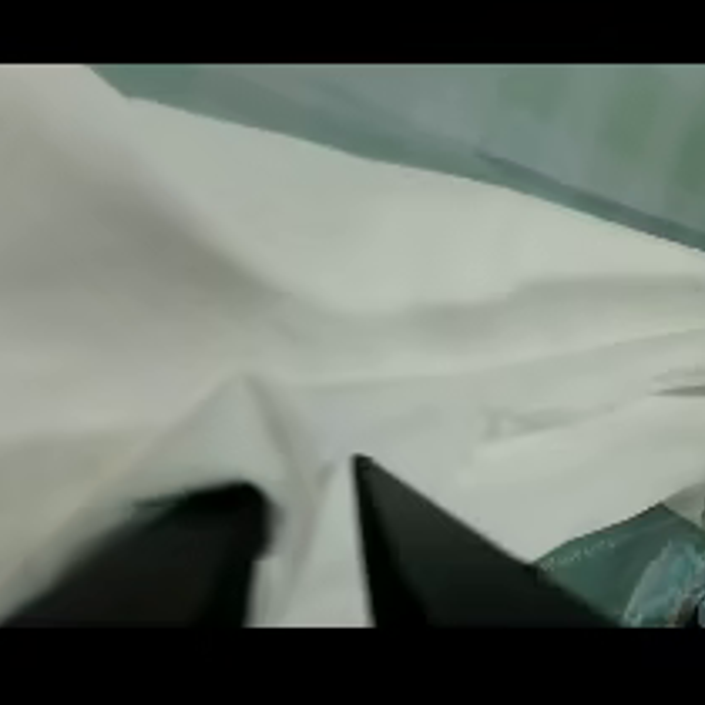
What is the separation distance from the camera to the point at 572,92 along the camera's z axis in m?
0.306

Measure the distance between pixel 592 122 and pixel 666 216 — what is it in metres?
0.102

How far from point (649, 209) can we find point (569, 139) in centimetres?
9.2

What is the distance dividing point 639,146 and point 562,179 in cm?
5.9

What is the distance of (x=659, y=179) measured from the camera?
1.257 ft

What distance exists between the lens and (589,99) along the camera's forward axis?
31.6 cm

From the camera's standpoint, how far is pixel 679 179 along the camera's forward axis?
39.8cm

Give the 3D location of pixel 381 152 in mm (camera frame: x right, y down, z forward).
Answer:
(9, -60, 245)

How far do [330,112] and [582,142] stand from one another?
14.0 centimetres

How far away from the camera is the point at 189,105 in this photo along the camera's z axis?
192 mm

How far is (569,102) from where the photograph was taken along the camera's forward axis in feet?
1.008

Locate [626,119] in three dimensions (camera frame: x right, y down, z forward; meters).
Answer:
(0.114, -0.097, 0.341)

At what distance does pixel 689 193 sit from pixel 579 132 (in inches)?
4.84

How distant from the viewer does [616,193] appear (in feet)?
1.174

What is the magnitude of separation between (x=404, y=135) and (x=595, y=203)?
0.434ft

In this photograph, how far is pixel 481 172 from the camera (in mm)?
283

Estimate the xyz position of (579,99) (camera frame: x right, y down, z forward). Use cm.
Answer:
(8.6, -9.6, 31.1)

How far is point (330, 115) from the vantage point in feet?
0.736
